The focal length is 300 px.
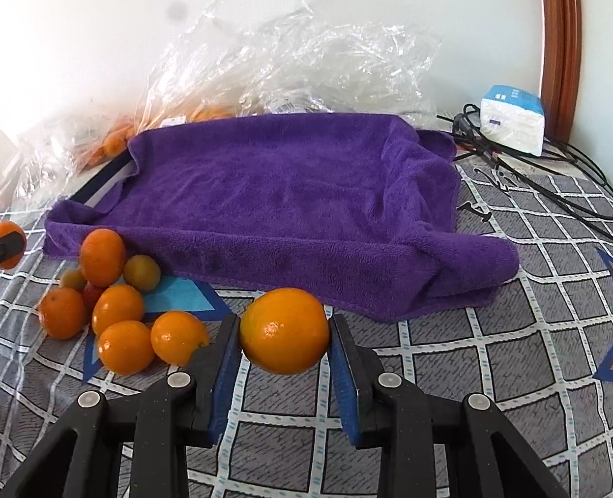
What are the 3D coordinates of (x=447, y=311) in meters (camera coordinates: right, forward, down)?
(0.083, 0.161, 0.036)

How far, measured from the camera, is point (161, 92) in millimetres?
388

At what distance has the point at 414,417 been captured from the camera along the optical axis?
0.061m

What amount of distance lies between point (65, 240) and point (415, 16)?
53.4 centimetres

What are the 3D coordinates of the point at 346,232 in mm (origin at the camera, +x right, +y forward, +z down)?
(28, 208, -11)

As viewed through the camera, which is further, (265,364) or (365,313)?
(365,313)

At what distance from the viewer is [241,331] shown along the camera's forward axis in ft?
0.348

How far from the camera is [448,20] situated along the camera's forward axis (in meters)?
0.331

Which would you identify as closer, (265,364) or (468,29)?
(265,364)

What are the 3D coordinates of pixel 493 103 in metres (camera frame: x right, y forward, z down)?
(0.233, 0.289, -0.175)

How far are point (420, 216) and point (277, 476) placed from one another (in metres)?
0.158

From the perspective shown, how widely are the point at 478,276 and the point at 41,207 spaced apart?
19.43 inches

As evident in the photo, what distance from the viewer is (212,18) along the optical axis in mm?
278

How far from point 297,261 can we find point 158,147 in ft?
0.969

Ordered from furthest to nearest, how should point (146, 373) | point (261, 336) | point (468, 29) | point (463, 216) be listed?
point (468, 29)
point (463, 216)
point (146, 373)
point (261, 336)

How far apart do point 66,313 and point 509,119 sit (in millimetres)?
480

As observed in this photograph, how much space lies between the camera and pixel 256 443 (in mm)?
118

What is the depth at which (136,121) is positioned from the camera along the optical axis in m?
0.398

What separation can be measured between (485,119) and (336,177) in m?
0.227

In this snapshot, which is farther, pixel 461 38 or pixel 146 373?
pixel 461 38

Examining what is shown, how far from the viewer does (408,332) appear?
156mm

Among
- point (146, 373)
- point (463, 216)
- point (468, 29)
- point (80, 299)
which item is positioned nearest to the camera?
point (146, 373)

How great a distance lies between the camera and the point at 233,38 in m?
0.350
